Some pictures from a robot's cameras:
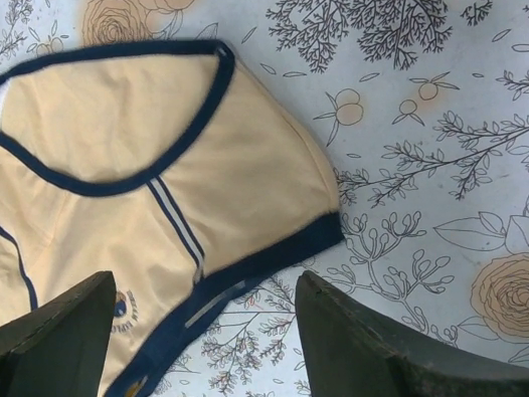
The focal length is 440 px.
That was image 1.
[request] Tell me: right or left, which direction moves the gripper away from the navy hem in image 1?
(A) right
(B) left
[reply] (A) right
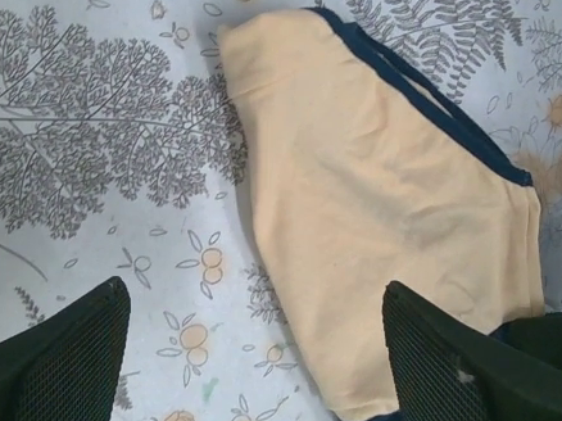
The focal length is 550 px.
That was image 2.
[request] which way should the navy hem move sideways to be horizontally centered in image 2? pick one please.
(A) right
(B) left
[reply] (B) left
